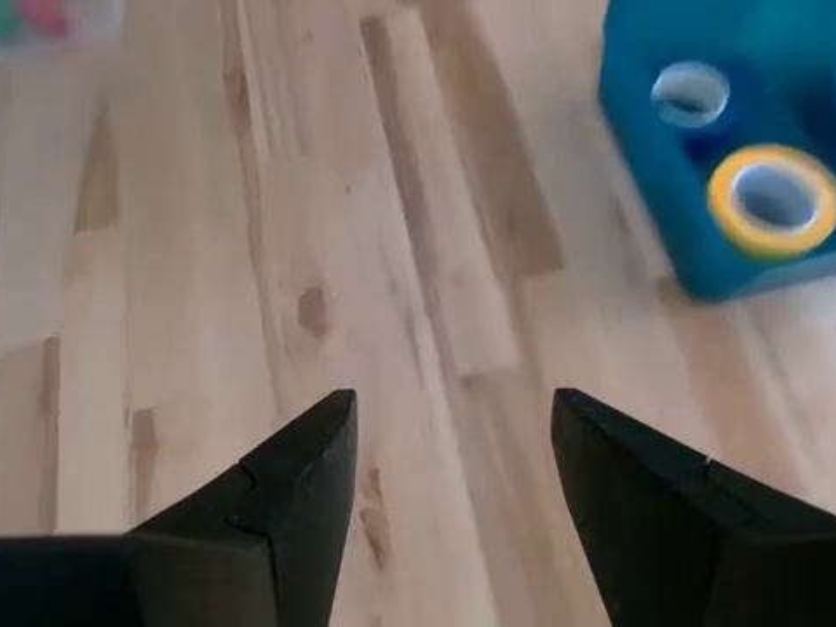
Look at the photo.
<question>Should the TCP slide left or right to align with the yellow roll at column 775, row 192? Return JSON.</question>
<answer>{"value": "right"}</answer>
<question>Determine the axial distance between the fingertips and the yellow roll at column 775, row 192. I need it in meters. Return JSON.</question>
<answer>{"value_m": 0.206}</answer>
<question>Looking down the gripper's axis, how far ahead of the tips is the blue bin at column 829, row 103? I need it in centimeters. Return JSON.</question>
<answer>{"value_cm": 26.2}</answer>
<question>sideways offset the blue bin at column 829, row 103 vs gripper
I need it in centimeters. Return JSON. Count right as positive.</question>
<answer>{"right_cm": 23.8}</answer>
